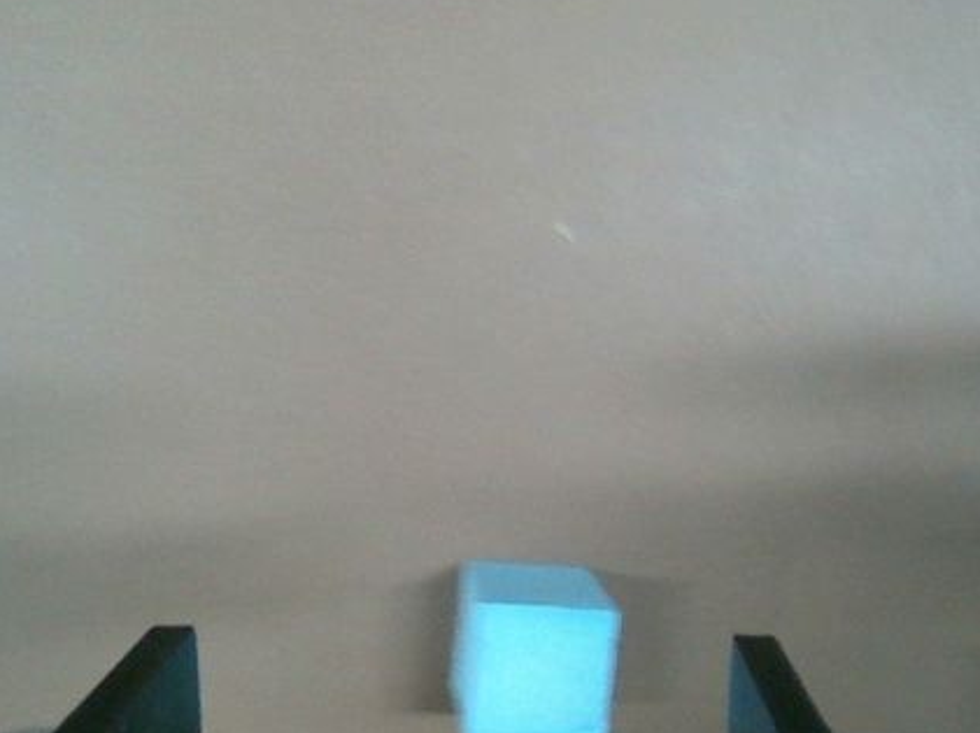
block (x, y) - (538, 652)
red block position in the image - No red block in view
